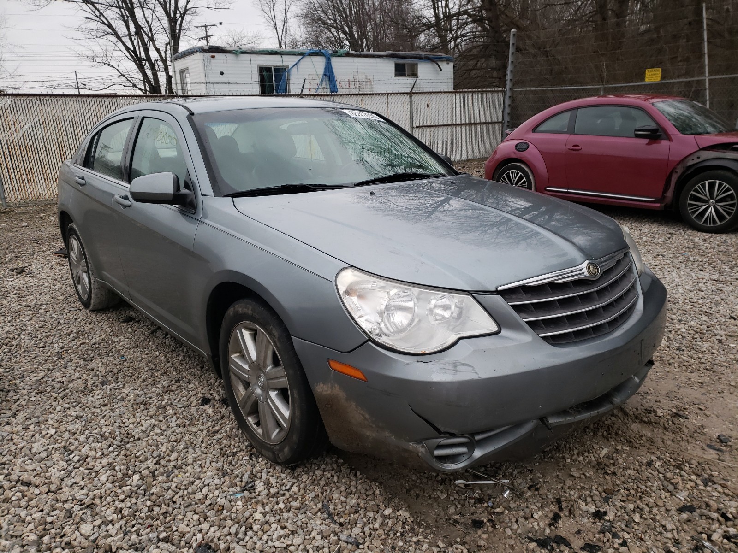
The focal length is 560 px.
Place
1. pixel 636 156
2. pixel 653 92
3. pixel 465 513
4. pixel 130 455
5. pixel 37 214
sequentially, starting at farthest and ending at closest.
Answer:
pixel 653 92
pixel 37 214
pixel 636 156
pixel 130 455
pixel 465 513

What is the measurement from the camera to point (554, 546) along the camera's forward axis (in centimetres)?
208

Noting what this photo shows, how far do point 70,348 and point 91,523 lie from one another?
2.14 meters

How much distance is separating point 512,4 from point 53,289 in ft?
55.3

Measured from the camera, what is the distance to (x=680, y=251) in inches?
237

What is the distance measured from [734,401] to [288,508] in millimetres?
2453

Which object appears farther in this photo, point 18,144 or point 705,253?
point 18,144

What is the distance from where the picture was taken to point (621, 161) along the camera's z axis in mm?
7059

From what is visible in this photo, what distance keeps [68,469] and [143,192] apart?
137cm

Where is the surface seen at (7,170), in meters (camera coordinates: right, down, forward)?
(-6.64, -1.95, 10.28)

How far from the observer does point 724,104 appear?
35.4ft

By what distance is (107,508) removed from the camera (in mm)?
2355

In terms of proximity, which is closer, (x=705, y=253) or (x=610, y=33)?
(x=705, y=253)

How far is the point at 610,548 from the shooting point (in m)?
2.06

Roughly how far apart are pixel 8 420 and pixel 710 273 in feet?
18.7

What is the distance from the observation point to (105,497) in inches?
95.5

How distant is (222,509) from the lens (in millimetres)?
2338

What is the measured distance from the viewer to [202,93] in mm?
17047

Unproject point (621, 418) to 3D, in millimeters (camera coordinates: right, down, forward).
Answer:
(1306, 734, 2898)

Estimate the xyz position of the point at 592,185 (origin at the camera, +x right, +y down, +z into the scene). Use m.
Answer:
(2.95, -1.20, 7.39)

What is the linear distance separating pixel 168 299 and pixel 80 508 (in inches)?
45.3

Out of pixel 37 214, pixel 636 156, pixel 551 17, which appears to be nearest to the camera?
pixel 636 156
